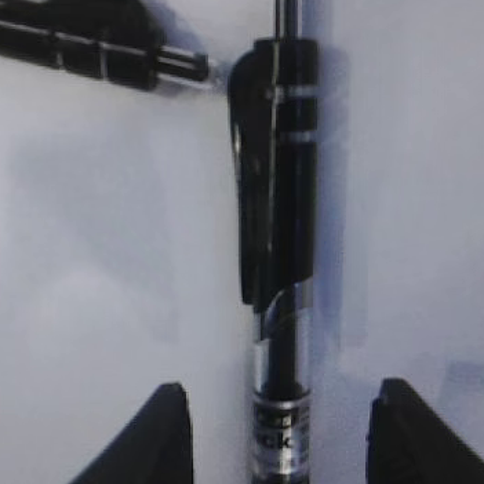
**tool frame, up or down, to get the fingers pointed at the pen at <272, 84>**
up

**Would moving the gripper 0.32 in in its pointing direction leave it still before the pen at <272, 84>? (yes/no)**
yes

